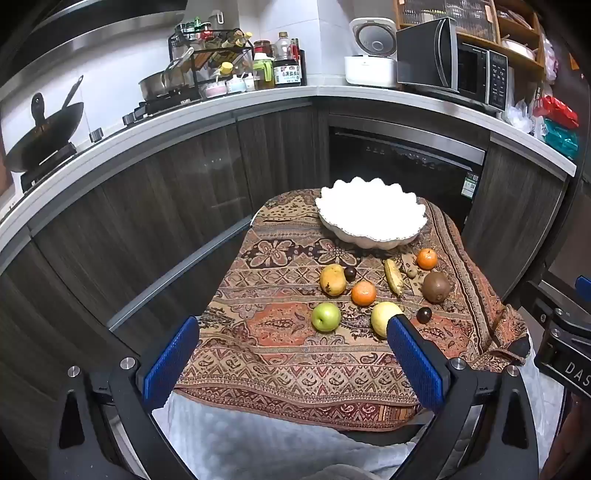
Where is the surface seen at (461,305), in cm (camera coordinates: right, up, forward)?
(34.5, -11.2, 35.7)

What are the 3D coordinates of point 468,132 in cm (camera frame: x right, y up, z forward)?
(53.4, 35.9, 45.8)

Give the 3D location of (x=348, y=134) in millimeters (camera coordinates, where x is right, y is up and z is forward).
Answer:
(214, 436, 760)

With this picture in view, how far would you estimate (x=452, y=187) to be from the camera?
0.606 m

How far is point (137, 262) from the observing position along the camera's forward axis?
0.479 m

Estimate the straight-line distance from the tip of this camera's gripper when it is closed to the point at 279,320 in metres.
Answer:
0.275

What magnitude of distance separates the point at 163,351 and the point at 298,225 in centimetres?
53.1

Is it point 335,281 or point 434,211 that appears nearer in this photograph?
point 335,281

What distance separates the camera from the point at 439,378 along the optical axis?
2.30 inches

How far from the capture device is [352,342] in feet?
1.120

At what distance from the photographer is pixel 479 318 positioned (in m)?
0.324

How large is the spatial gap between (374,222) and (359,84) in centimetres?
72.9

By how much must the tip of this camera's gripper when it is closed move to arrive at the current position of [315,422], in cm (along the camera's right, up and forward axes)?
(2.9, -18.2, 9.4)

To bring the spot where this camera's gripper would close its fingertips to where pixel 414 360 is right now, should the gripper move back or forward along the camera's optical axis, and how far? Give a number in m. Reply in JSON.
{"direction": "back", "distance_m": 0.054}

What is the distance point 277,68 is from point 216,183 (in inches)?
20.71

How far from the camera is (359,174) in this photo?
840mm

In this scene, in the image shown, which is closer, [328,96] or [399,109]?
[399,109]

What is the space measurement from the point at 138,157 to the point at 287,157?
0.511 metres

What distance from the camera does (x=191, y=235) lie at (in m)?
0.589

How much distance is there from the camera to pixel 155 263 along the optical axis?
526 mm

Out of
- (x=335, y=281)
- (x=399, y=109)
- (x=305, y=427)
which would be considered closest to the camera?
(x=305, y=427)

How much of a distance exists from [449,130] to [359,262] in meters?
0.523

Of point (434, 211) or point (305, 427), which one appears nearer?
point (305, 427)

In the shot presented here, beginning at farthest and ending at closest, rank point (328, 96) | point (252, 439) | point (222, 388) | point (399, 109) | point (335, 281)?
point (328, 96), point (399, 109), point (335, 281), point (222, 388), point (252, 439)

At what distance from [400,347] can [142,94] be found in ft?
2.967

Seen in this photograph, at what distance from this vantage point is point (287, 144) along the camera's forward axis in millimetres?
732

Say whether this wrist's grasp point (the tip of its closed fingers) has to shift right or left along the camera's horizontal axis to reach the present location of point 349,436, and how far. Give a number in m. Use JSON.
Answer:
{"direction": "right", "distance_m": 0.084}
